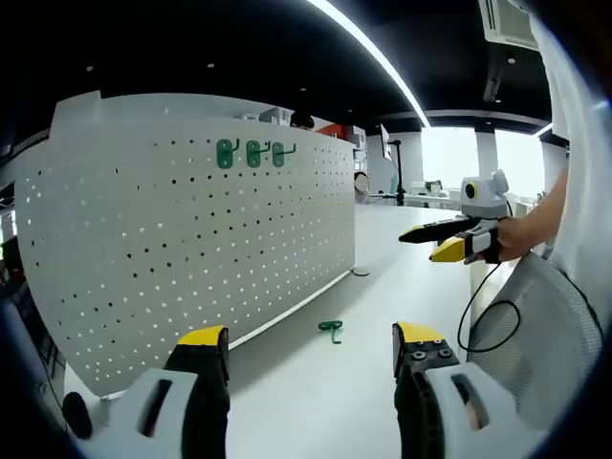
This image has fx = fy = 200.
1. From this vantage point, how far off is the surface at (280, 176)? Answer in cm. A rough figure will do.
Approx. 34 centimetres
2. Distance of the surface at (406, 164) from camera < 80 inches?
No
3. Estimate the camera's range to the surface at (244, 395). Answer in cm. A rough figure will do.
Approx. 20 centimetres
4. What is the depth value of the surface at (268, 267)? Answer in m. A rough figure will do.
Approx. 0.35 metres
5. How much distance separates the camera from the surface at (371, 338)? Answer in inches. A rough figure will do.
Approx. 12 inches
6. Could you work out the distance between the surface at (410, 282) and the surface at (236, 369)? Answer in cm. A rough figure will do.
Approx. 46 centimetres
